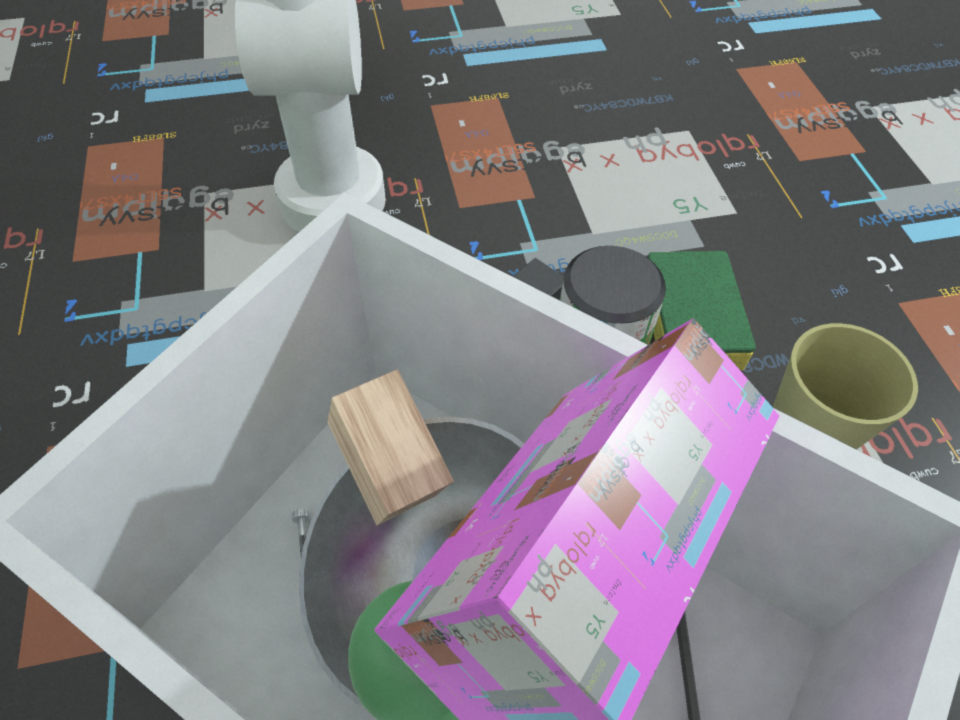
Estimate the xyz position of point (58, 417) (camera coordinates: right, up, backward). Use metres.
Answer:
(-0.313, -0.043, -0.556)

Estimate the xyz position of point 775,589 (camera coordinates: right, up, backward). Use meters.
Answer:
(0.183, -0.142, -0.463)

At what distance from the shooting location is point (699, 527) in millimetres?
279

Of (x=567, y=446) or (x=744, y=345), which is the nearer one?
(x=567, y=446)

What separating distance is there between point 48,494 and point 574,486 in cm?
24.8

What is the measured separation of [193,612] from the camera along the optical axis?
47.2cm

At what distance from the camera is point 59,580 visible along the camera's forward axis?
315 mm

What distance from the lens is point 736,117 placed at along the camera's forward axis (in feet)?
2.541

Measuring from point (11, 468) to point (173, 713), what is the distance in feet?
0.723

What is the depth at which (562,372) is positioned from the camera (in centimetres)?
43.1

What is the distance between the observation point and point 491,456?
0.428m

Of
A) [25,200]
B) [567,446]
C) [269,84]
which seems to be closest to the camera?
[567,446]

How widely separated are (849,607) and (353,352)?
0.353m

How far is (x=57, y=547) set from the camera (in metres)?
0.366

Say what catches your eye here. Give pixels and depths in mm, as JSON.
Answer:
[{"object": "box", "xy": [587, 541], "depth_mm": 251}, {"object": "sponge", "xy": [704, 300], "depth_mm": 590}]

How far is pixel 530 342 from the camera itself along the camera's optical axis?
0.428m

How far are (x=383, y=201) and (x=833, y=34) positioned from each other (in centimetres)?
58.0
